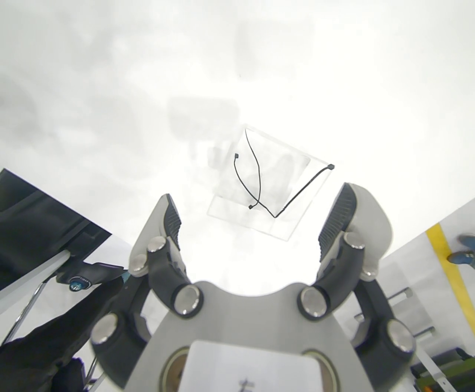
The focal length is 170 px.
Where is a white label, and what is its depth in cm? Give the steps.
Pixel: (215, 366)
Endpoints: (185, 366), (319, 366)
Size in the image = 319 − 185 = 134 px
True size ≈ 3.7 cm
Depth = focal length × true size / size in the image = 170 × 3.7 / 134 = 4.7 cm
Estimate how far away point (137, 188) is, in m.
0.190
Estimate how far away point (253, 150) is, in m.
0.188
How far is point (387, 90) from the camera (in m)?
0.178
